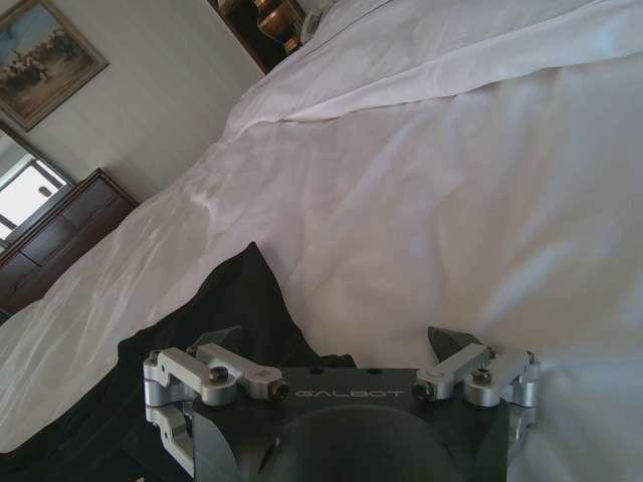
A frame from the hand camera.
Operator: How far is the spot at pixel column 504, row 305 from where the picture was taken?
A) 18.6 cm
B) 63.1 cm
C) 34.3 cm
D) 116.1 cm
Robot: A
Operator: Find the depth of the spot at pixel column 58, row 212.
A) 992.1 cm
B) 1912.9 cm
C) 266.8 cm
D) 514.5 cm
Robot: C
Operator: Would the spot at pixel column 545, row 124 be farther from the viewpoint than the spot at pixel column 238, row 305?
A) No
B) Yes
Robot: A
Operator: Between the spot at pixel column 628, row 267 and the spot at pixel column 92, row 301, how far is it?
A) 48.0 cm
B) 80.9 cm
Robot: B
